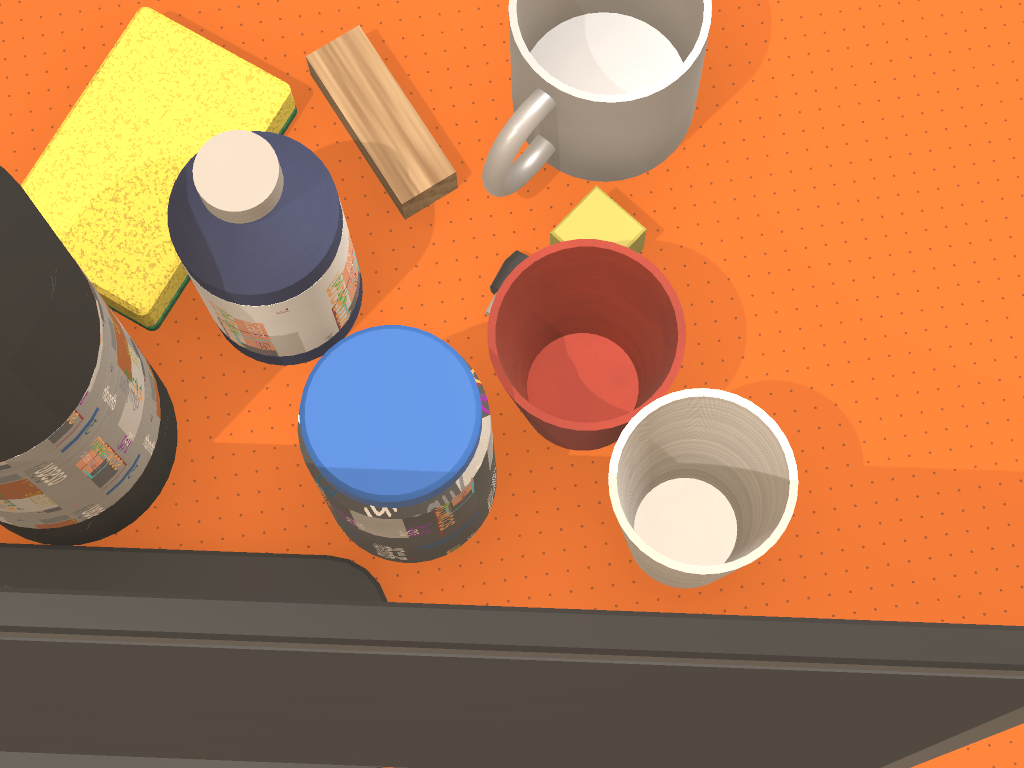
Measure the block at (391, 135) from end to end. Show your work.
Real span ≈ 8.0 cm
Edges: (330, 42), (434, 201)
Span in the image = sqrt((434 - 330)^2 + (201 - 42)^2) = 190 px
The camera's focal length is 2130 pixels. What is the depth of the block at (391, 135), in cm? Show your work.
Depth = focal length * real span / span in the image = 2130 * 8.0 / 190 = 89.7 cm
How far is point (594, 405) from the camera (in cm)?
86.2
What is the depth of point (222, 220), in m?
0.750
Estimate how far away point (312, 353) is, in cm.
86.4
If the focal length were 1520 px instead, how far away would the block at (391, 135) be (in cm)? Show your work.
Depth = focal length * real span / span in the image = 1520 * 8.0 / 190 = 64.0 cm
